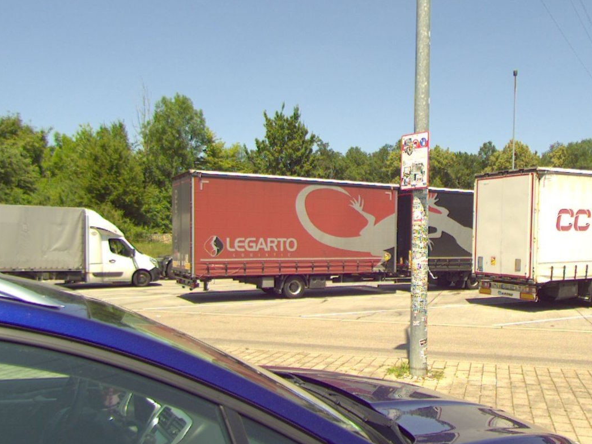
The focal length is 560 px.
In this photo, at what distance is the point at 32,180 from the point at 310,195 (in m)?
29.4

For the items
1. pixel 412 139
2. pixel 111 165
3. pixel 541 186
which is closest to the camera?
pixel 412 139

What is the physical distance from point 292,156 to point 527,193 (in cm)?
3059

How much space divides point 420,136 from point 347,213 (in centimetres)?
1373

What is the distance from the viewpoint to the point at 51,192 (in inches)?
1539

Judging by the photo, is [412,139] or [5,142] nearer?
[412,139]

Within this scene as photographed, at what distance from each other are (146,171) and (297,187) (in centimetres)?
3086

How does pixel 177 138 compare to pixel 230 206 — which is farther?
pixel 177 138

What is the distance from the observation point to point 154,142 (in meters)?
47.8

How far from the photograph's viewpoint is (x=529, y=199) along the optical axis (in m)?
15.4

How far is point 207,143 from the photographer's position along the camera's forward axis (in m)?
43.1

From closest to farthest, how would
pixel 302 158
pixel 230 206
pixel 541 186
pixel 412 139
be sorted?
pixel 412 139 < pixel 541 186 < pixel 230 206 < pixel 302 158

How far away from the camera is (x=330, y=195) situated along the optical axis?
65.1 ft

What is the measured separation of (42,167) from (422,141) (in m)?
44.4

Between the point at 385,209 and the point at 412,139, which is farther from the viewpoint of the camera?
the point at 385,209

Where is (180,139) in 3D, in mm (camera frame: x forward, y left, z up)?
(45840, 8989, 6218)

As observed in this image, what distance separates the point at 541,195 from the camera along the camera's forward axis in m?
15.5

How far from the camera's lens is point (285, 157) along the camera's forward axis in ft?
147

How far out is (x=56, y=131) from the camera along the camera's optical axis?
4696 cm

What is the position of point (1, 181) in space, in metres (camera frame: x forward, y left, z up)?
(38.87, 19.22, 2.44)

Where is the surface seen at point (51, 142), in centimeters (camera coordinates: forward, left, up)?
(4917, 2023, 624)

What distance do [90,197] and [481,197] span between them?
28873 millimetres

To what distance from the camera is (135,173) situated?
39.6m
